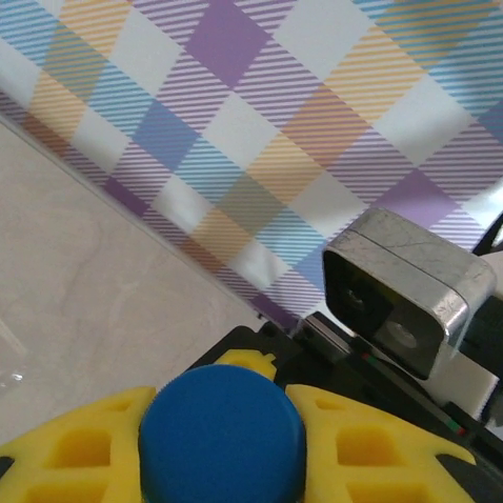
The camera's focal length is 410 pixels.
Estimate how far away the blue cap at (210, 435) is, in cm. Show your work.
Physical span ≈ 3.0 cm
Edge pixels: (139, 435), (304, 435)
Apparent span = 304 − 139 = 165 px
Distance from the camera = focal length × physical span / apparent span = 410 × 3.0 / 165 = 7.5 cm
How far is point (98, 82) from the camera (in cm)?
63.5
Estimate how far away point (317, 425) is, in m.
0.074
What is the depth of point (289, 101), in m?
0.567
